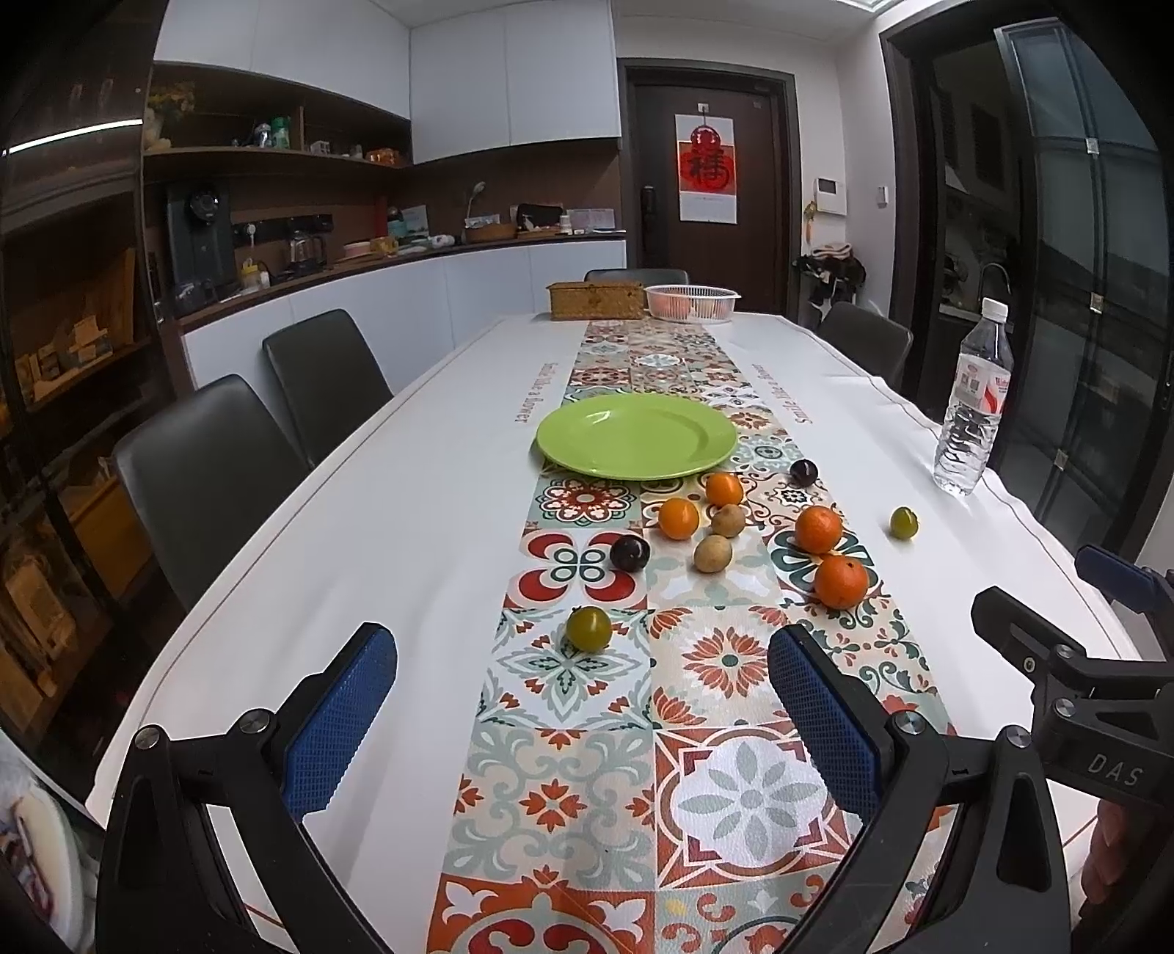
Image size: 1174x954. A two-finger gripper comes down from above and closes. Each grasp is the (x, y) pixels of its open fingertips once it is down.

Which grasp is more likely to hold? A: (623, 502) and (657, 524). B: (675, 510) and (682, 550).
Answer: B

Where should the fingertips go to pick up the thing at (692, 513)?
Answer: [[646, 526], [709, 531]]

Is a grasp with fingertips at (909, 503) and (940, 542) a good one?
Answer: No

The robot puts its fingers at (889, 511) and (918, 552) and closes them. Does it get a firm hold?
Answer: Yes

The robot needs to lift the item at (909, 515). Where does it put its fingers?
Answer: [[869, 511], [935, 549]]

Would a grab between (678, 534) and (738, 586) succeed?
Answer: No

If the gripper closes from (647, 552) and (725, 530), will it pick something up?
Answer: No

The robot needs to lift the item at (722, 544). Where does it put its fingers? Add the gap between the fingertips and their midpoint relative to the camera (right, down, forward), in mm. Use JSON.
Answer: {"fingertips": [[664, 556], [759, 560]], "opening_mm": 73, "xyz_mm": [98, 45, 328]}

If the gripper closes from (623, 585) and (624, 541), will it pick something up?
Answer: Yes

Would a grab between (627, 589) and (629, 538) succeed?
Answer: Yes

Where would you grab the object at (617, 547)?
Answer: [[587, 570], [671, 555]]

